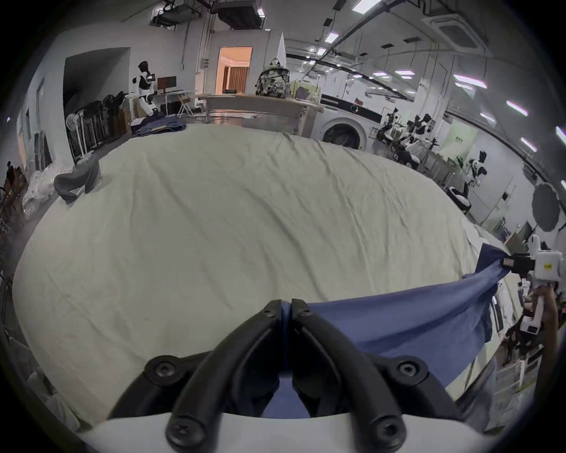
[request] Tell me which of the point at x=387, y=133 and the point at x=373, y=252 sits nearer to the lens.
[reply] the point at x=373, y=252
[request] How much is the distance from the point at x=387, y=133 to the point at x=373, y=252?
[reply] 7202 mm
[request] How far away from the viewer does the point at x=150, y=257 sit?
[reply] 205 mm
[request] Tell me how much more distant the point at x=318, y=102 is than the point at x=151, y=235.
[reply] 853 mm
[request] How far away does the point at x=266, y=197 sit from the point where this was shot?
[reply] 363 mm
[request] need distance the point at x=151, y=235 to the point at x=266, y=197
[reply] 243 mm
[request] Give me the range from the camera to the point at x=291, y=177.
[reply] 448 mm
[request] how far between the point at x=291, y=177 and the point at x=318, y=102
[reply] 1100 mm
